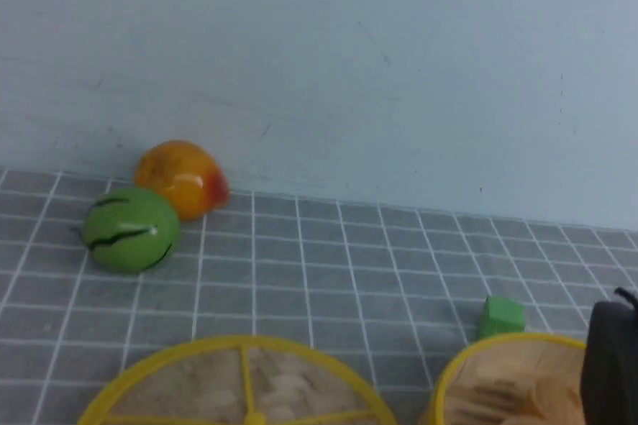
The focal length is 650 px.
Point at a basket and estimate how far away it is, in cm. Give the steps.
Location: (252, 386)
Edge pixels: (108, 385), (369, 385)
Apparent span = 369 − 108 = 261 px
Physical span ≈ 18.2 cm
Depth = focal length × physical span / apparent span = 650 × 18.2 / 261 = 45.3 cm
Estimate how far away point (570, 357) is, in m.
0.516
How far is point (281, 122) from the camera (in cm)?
68.0
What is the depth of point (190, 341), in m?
0.512
